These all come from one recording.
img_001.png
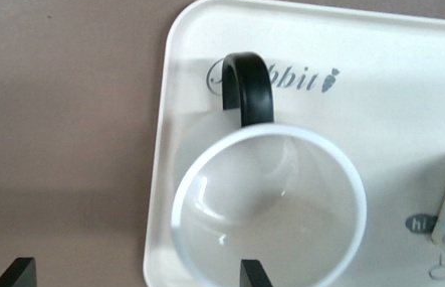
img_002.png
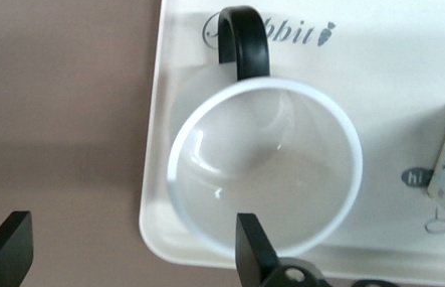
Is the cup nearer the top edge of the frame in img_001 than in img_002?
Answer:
no
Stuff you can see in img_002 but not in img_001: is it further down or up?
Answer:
down
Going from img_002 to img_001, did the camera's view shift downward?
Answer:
no
